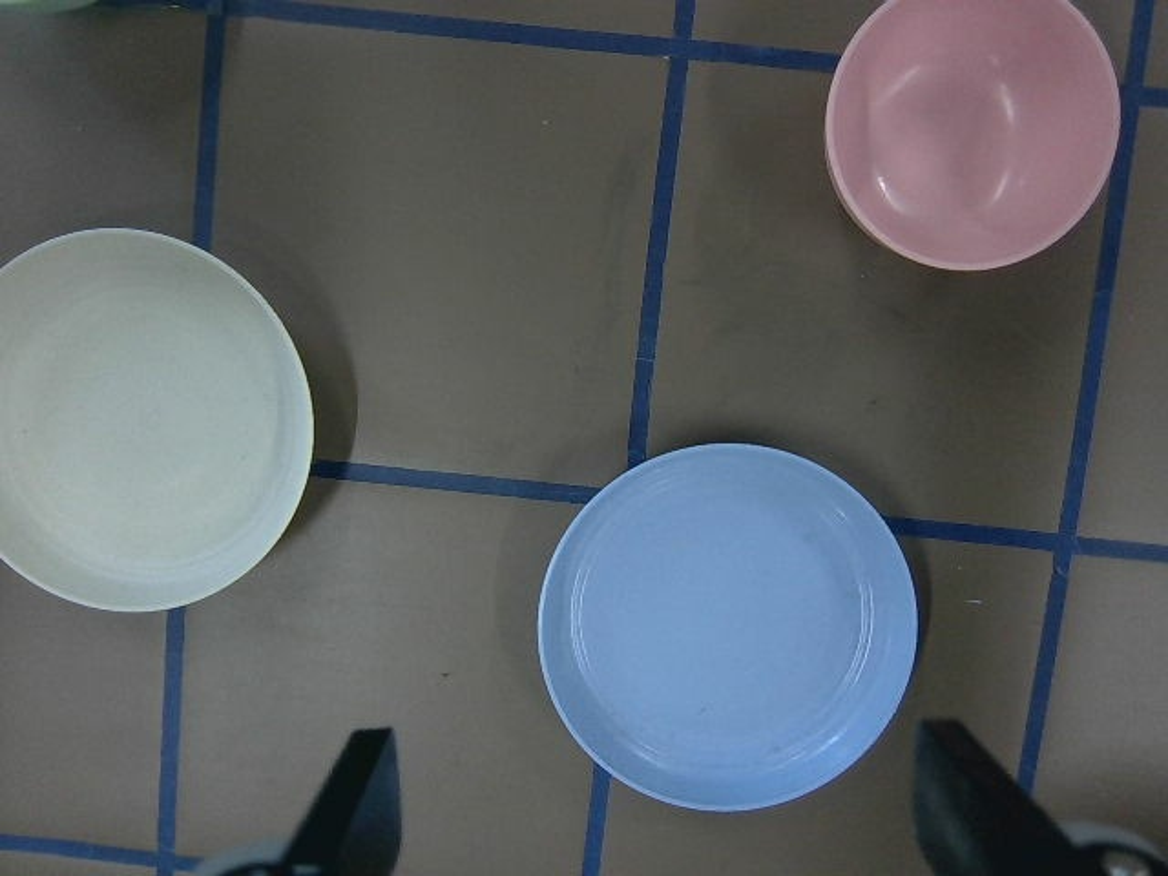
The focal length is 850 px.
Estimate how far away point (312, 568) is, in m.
0.47
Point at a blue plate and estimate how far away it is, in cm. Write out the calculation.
Location: (727, 603)
Endpoints: (539, 627), (917, 627)
Span in pixels = 917 − 539 = 378 px
Actual span ≈ 19.9 cm
Distance from the camera = focal length × actual span ÷ span in pixels = 850 × 19.9 ÷ 378 = 44.7 cm
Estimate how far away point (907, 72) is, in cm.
42.9
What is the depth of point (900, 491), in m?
0.46
